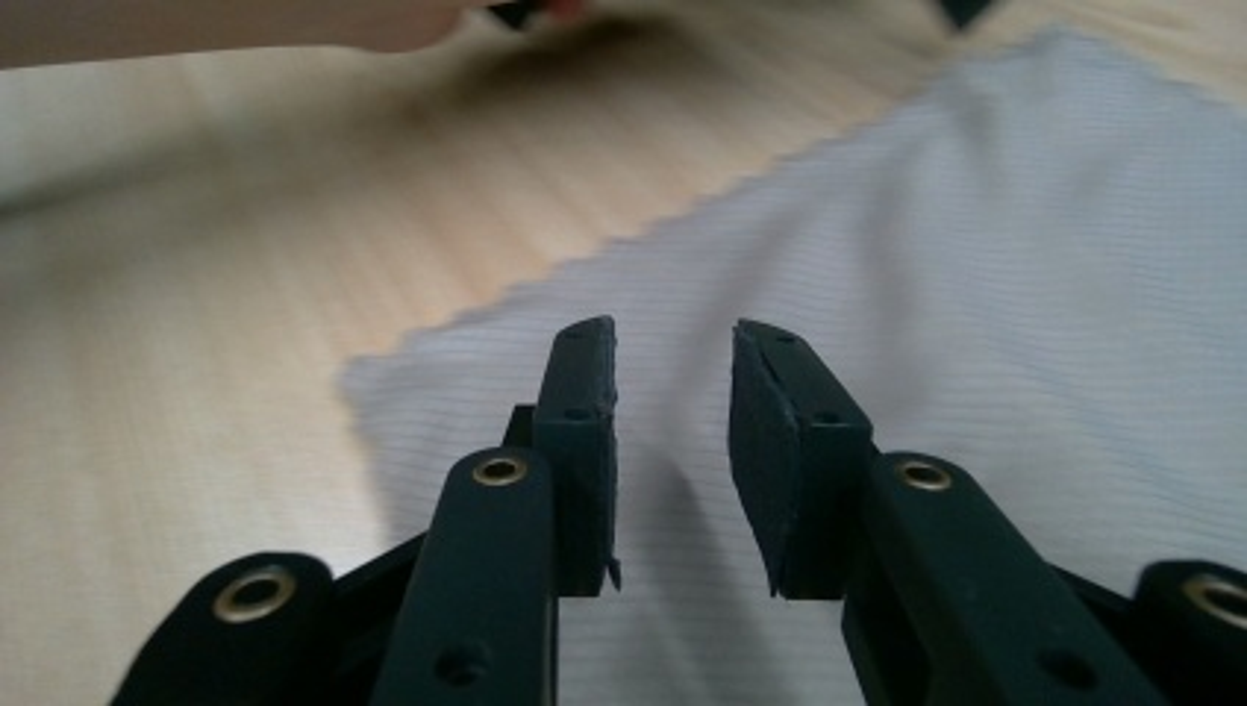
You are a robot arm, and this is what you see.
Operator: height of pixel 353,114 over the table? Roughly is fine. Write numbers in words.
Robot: zero millimetres
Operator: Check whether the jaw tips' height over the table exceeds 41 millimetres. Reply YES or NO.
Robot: NO
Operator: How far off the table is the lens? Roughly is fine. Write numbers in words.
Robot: one hundred twenty-six millimetres
